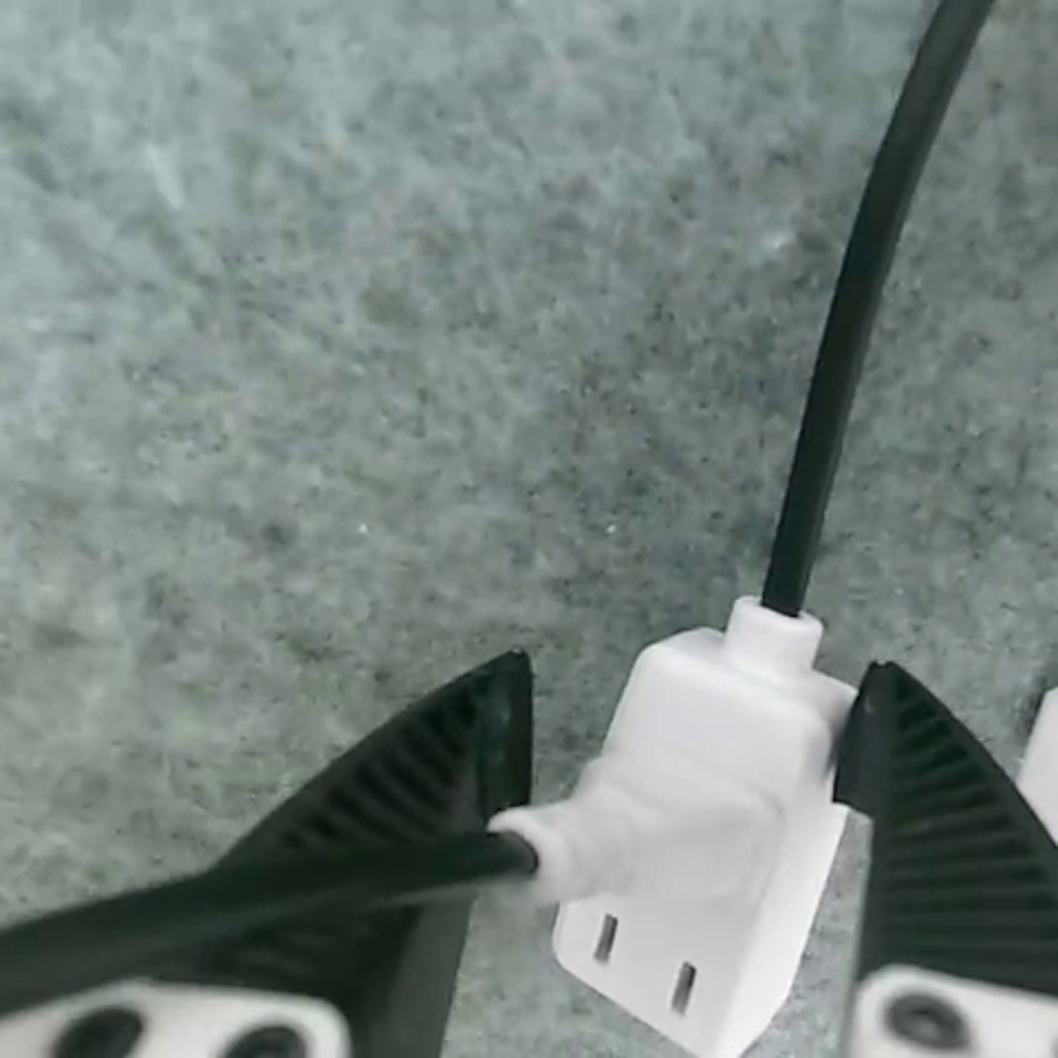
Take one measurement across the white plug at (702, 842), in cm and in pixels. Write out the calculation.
Real size ~ 4.9 cm
Edges: (581, 978), (844, 684)
Apparent size = sqrt((844 - 581)**2 + (978 - 684)**2) = 394 px
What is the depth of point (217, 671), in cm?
13.9
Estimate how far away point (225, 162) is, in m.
0.12
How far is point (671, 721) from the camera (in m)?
0.12
